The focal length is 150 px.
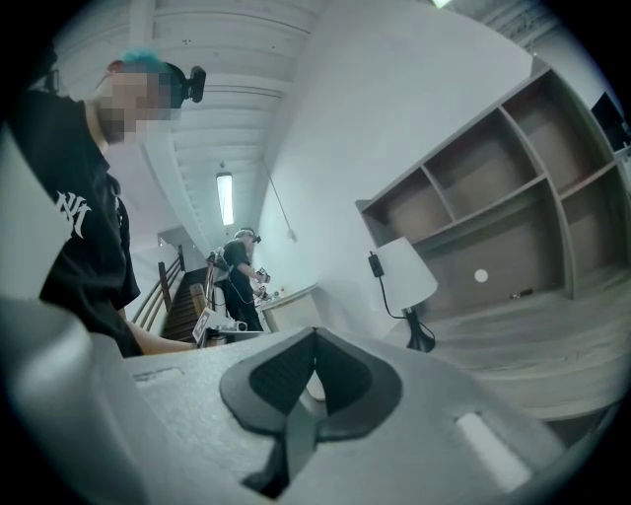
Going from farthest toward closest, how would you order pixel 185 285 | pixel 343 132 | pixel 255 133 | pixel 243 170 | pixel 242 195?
pixel 185 285
pixel 242 195
pixel 243 170
pixel 255 133
pixel 343 132

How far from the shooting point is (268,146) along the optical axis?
5.234ft

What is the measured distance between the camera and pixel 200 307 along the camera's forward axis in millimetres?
1666

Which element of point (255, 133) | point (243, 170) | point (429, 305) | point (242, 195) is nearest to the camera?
point (429, 305)

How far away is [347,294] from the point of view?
1088 mm

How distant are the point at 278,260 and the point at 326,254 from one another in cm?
122.2

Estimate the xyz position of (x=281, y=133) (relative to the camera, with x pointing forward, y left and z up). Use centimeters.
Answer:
(128.7, 37.4, 126.2)

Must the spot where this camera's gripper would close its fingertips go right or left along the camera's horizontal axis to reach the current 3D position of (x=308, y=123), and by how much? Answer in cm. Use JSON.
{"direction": "left", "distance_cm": 6.4}

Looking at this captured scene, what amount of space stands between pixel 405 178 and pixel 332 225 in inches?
25.13

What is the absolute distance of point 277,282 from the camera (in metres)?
2.545

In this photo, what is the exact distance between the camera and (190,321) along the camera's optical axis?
2962 mm

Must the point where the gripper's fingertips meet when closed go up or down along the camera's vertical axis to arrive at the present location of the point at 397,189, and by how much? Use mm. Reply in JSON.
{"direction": "up", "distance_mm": 308}

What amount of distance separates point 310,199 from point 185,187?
1975 millimetres

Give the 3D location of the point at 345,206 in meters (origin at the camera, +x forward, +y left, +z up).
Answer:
(0.897, -0.177, 0.298)

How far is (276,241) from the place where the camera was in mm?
2061

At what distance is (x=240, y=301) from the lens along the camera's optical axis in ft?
3.781

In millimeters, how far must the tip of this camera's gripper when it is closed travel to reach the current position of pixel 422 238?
504

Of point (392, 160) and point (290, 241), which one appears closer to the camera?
point (392, 160)

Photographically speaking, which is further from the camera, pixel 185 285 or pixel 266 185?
pixel 185 285

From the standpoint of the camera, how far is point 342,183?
0.865 metres

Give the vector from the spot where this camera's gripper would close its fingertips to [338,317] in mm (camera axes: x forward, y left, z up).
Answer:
(1150, -197, -505)

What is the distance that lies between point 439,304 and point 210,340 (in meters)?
0.797

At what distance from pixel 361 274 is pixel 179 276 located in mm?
6115

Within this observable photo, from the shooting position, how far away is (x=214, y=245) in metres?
3.559

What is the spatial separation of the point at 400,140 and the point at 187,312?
16.304 ft

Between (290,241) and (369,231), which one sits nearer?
(369,231)

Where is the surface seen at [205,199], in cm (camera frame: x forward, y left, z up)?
(209.4, 188.9, 92.3)
